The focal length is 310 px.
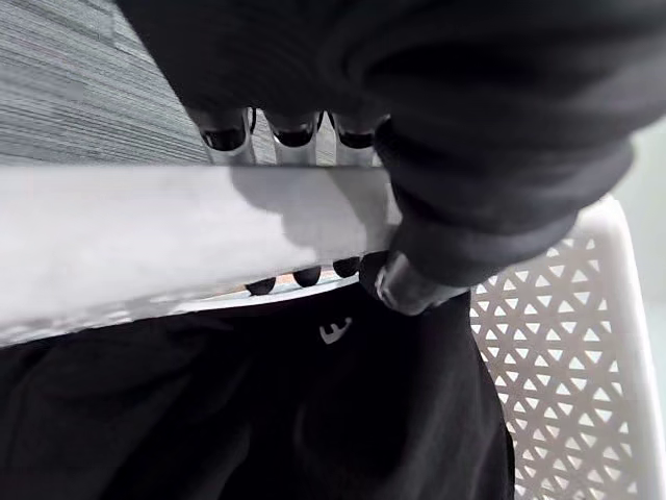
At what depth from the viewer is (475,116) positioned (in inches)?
1.61

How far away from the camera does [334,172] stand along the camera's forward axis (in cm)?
7.3

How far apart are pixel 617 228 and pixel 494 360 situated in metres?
0.104

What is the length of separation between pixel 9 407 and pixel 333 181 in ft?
0.484

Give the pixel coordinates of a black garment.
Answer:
[250, 418]

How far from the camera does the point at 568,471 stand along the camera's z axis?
0.560 feet

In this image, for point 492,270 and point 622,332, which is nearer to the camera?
point 492,270

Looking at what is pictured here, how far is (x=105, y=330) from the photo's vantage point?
0.488 ft

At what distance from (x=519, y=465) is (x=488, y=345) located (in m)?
0.076

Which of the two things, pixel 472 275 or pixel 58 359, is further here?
pixel 58 359

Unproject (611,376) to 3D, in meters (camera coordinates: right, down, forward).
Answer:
(0.128, 0.055, 0.148)

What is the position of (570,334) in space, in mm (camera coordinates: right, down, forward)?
(118, 38, 161)

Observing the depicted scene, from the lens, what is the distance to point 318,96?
0.202 ft

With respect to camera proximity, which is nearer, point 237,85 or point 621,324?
point 237,85

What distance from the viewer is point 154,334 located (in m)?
0.154

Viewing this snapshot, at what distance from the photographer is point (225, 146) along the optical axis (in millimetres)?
101

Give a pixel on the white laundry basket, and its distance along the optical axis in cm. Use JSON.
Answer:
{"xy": [134, 234], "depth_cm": 5.4}

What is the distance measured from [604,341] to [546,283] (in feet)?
0.113

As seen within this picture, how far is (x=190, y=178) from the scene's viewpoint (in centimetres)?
5.8
